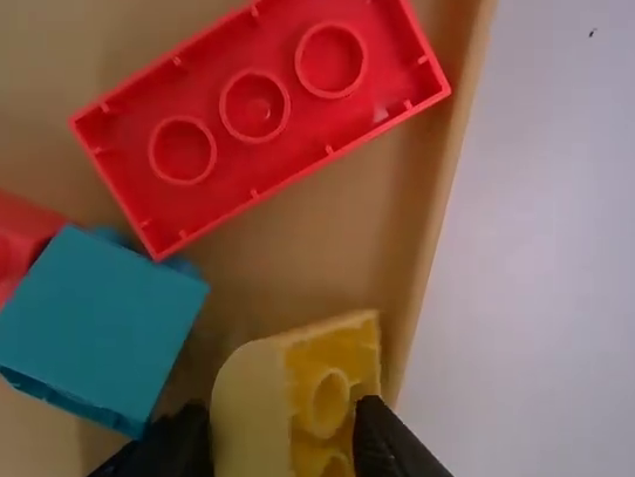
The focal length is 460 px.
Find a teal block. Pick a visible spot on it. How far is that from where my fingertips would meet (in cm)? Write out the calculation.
Where the fingertips would meet: pixel (284, 426), depth ≈ 9.5 cm
Teal block: pixel (88, 336), depth ≈ 8.2 cm
Ahead = object depth - fingertip depth = 8.2 - 9.5 = -1.3 cm
Right of the fingertips ≈ -3.5 cm
Down from the fingertips ≈ -2.1 cm
Total distance = √(ahead² + right² + down²) = √((-1.3)² + (-3.5)² + (-2.1)²) = 4.3 cm
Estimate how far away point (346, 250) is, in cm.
10.4
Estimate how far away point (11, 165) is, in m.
0.103
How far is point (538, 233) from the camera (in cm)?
10.4
